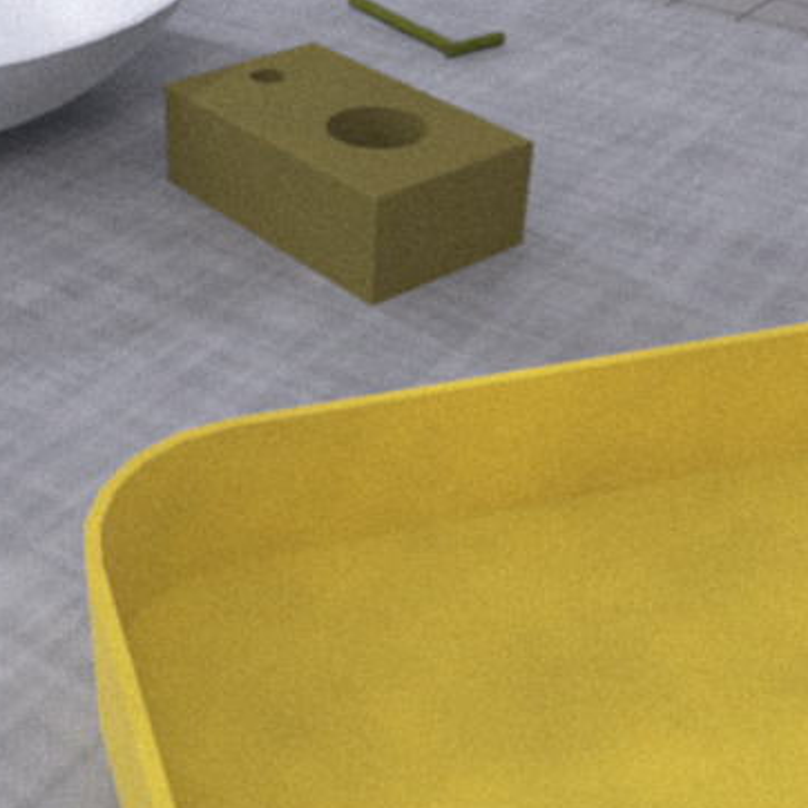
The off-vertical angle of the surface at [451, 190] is 0°.
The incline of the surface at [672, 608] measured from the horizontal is 0°.
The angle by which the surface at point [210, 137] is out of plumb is 0°.
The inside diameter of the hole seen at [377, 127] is 0.9 in.
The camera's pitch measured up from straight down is 55°.
